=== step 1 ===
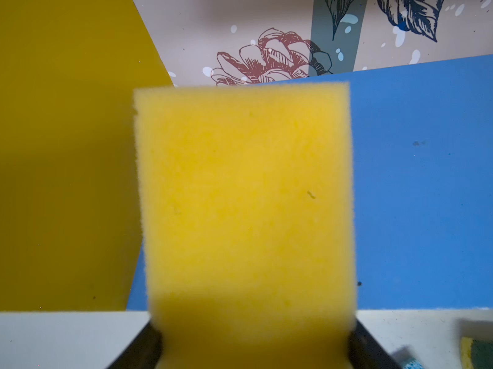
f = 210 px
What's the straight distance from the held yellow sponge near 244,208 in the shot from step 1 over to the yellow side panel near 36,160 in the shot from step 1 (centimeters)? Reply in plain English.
The distance separating the held yellow sponge near 244,208 in the shot from step 1 and the yellow side panel near 36,160 in the shot from step 1 is roughly 9.6 centimeters.
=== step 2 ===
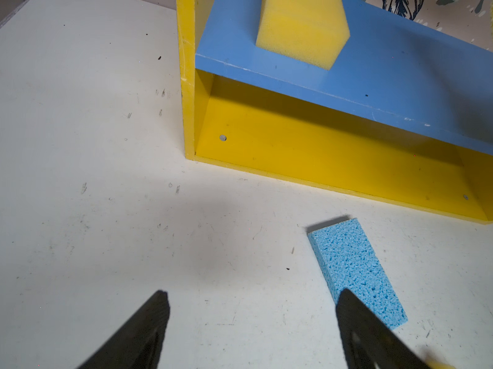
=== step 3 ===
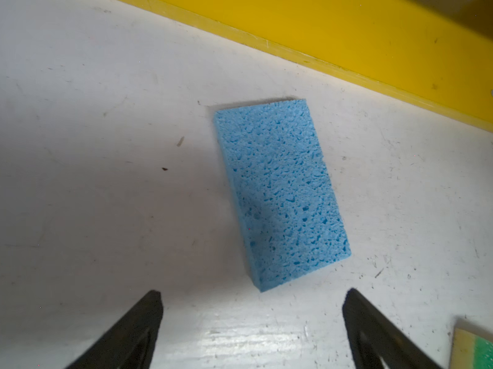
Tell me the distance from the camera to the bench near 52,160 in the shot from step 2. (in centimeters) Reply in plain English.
The camera is separated from the bench near 52,160 in the shot from step 2 by 24.2 centimeters.
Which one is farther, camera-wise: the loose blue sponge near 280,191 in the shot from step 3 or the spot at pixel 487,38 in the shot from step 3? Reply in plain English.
Between the loose blue sponge near 280,191 in the shot from step 3 and the spot at pixel 487,38 in the shot from step 3, the object deeper in the scene is the spot at pixel 487,38 in the shot from step 3.
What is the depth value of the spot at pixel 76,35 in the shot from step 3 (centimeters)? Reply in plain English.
The depth of the spot at pixel 76,35 in the shot from step 3 is 14.6 centimeters.
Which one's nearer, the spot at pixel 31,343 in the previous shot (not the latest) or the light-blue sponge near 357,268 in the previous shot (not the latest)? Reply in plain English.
For the spot at pixel 31,343 in the previous shot (not the latest) versus the light-blue sponge near 357,268 in the previous shot (not the latest), closer to the camera is the spot at pixel 31,343 in the previous shot (not the latest).
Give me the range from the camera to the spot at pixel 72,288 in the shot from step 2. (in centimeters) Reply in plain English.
The range from the camera to the spot at pixel 72,288 in the shot from step 2 is 19.8 centimeters.
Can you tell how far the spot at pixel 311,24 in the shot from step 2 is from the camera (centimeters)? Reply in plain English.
The estimated depth of the spot at pixel 311,24 in the shot from step 2 from the camera is 15.9 centimeters.
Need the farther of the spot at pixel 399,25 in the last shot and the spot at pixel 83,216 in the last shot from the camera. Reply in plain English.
Given the spot at pixel 399,25 in the last shot and the spot at pixel 83,216 in the last shot, the farther one from the lens is the spot at pixel 399,25 in the last shot.
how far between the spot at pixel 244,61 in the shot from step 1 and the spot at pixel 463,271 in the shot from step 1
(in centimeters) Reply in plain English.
From the spot at pixel 244,61 in the shot from step 1 to the spot at pixel 463,271 in the shot from step 1 it is 38.9 centimeters.
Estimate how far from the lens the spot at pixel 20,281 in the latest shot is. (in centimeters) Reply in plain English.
Measured from the camera, the spot at pixel 20,281 in the latest shot is 12.1 centimeters away.
